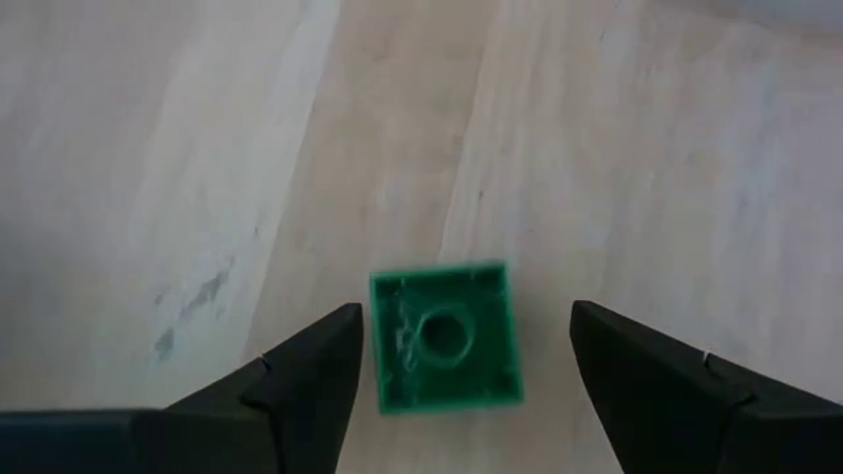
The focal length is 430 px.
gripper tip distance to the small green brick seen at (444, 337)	0.012 m
